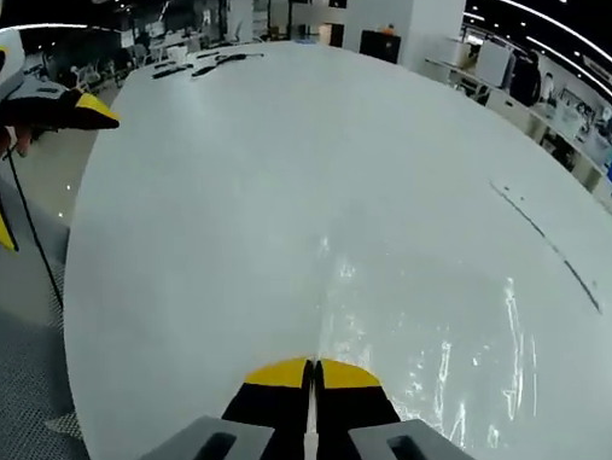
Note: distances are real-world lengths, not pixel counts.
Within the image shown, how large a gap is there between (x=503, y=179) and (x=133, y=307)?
1.885 ft

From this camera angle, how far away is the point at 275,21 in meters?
4.420

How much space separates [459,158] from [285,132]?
0.307 metres

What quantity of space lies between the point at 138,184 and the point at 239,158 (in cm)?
14.2

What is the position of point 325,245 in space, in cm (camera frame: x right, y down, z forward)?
(1.8, 1.4, 23.2)

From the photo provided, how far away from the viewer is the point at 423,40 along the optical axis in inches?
70.63

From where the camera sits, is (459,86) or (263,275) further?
(459,86)

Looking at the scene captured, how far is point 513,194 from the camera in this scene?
1.093 feet

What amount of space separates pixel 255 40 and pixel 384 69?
5.431 meters

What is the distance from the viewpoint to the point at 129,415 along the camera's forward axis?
4.39 inches

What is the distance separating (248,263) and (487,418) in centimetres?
24.5

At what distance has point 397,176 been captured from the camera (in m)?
0.319

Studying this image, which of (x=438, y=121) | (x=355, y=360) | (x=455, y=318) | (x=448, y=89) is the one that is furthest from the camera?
(x=448, y=89)

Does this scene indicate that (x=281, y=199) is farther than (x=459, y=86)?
No

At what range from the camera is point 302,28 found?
15.093 ft

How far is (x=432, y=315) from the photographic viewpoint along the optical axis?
18.7 cm

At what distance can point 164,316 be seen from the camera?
0.561 feet

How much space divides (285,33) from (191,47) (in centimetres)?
237.7

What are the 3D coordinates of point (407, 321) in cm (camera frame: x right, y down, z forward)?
(8.1, 7.3, 18.4)

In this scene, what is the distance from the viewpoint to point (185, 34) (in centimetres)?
332.8

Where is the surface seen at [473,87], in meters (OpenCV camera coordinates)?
(2.550, -2.214, 2.822)

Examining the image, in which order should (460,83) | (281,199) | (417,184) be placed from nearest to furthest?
1. (281,199)
2. (417,184)
3. (460,83)

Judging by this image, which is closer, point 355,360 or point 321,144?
point 355,360
